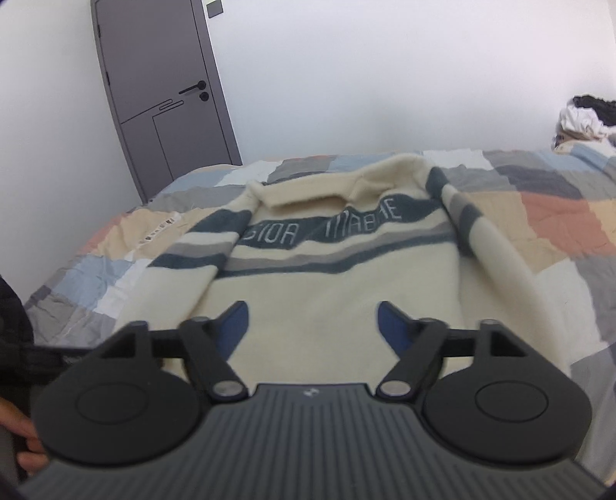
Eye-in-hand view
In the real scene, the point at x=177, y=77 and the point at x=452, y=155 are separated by 146 cm, point to point.
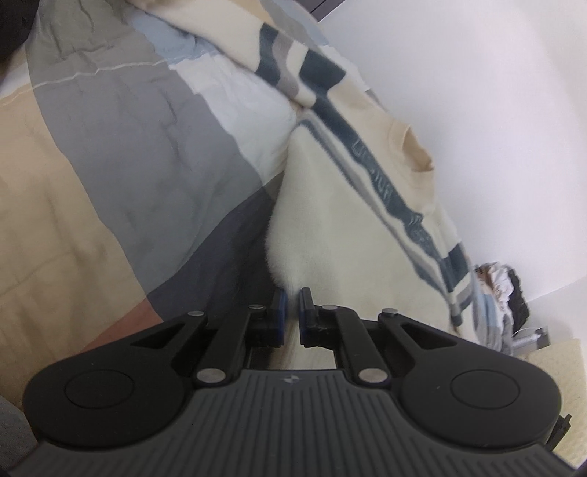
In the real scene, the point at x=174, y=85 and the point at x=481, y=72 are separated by 130 cm, point to point.
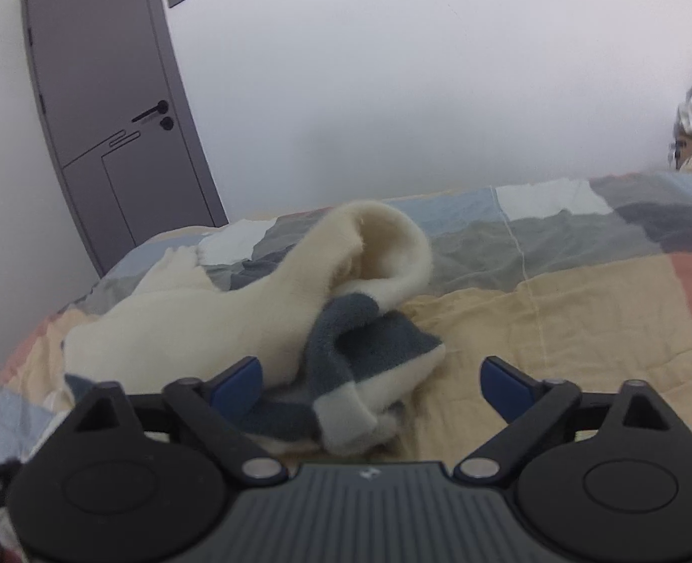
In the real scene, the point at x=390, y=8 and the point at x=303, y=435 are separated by 110 cm, point to point.
